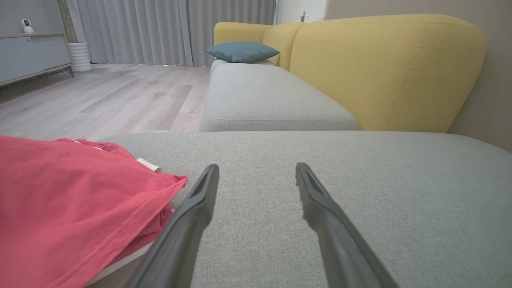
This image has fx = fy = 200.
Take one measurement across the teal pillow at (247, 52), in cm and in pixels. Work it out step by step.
Actual span ≈ 64.6 cm
Endpoints: (206, 52), (279, 52)
Span in the image = 279 - 206 = 73 px
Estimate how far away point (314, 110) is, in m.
0.685
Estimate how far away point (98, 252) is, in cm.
15.0
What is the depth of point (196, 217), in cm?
7.6
